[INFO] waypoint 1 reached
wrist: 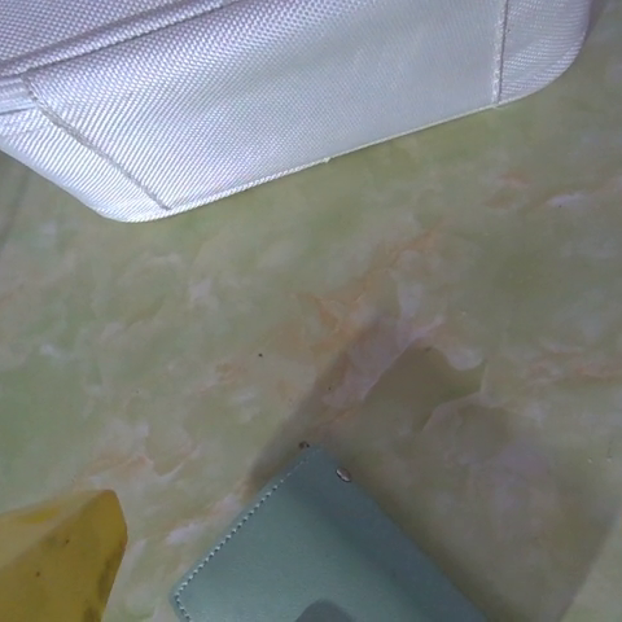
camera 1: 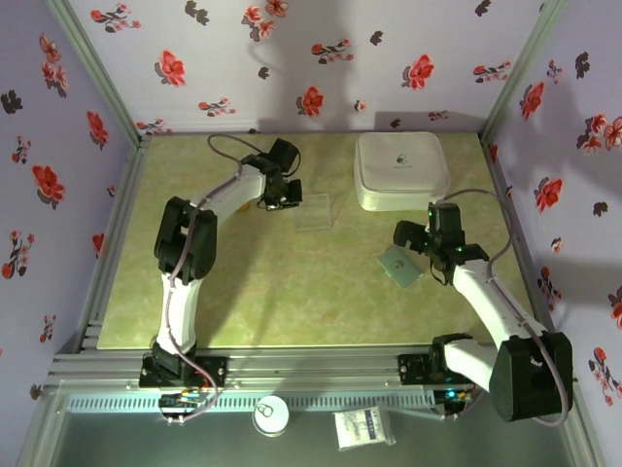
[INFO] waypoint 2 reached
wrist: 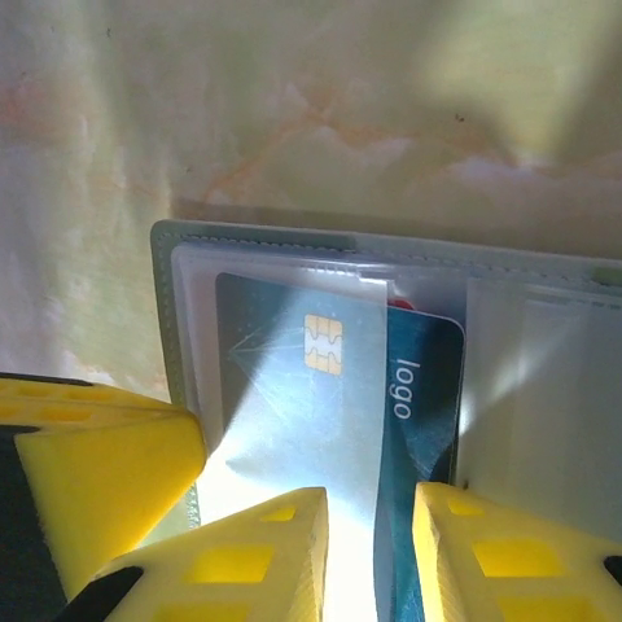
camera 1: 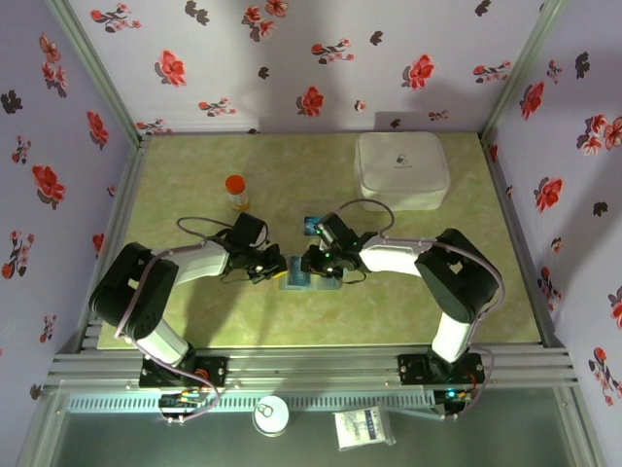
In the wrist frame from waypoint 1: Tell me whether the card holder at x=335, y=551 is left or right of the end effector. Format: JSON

{"result": "left"}

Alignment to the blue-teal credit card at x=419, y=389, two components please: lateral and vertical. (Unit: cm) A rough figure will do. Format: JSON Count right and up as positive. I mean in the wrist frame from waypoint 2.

{"right_cm": 1, "up_cm": 2}

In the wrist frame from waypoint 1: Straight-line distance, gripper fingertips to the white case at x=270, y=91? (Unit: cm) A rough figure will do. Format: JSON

{"result_cm": 15}

